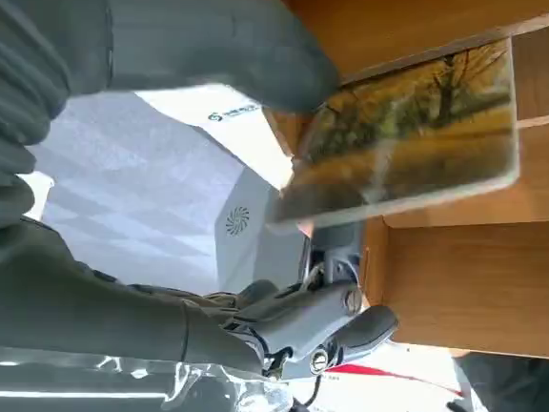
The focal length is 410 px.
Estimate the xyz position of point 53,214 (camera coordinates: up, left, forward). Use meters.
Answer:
(-0.057, 1.503, 2.951)

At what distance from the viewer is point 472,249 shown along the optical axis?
0.633 feet

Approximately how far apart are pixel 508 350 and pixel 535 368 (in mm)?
563

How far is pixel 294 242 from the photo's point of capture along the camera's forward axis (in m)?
1.324

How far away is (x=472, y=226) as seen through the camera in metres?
0.197

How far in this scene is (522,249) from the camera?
180 millimetres

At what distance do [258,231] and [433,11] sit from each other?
42.99 inches

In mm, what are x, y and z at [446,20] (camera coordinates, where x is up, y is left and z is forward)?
(47, -44, 102)

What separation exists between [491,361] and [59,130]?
2.062 m

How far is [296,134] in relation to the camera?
145 mm

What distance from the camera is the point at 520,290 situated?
173mm

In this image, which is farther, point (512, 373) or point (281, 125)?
point (512, 373)

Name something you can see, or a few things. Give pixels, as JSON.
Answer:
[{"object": "card", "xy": [401, 129]}]

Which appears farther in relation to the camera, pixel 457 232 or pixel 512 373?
pixel 512 373

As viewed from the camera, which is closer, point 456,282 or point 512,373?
point 456,282

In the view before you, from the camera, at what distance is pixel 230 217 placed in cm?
127.9

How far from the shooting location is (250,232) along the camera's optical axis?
1.204 metres

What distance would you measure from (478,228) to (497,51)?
0.122 metres
